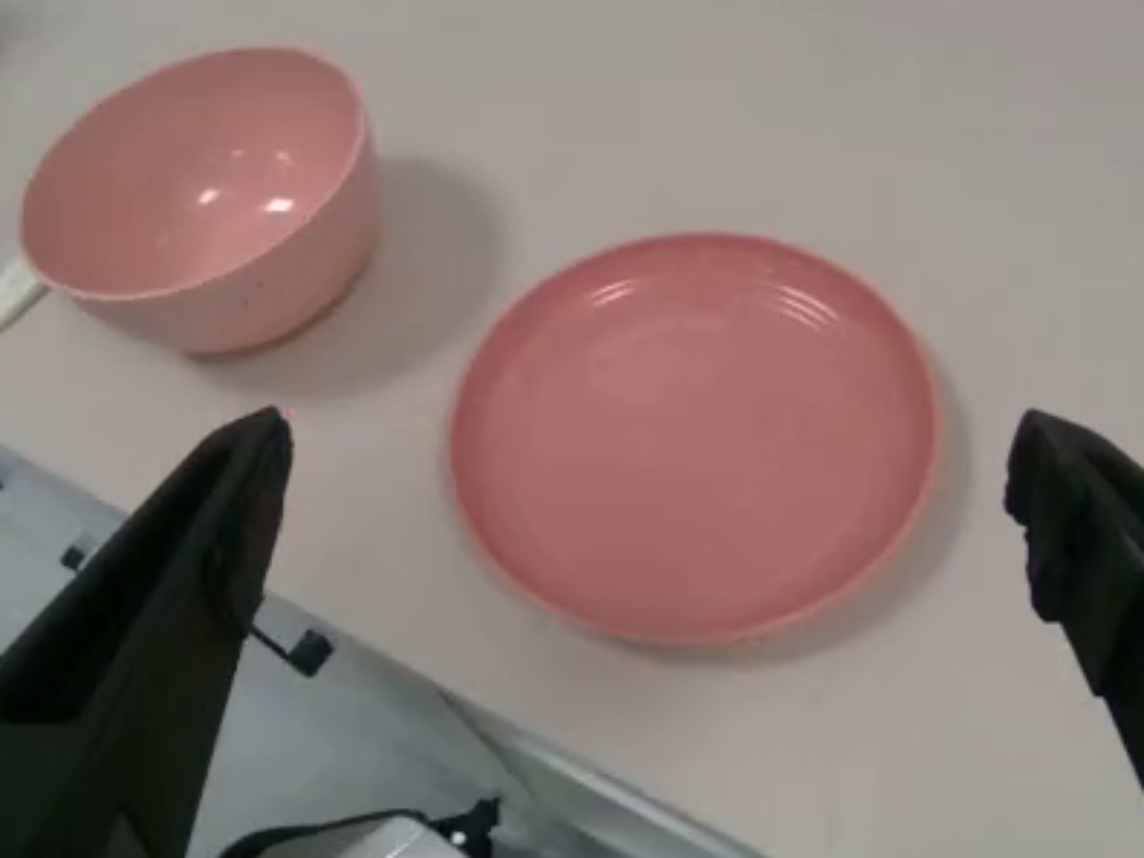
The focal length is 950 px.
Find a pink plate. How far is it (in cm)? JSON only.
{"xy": [694, 426], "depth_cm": 34.2}
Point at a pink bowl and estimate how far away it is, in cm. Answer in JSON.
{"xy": [212, 195], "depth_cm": 42.4}
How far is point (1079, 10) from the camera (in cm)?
41.4
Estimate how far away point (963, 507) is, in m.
0.31
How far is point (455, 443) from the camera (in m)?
0.34
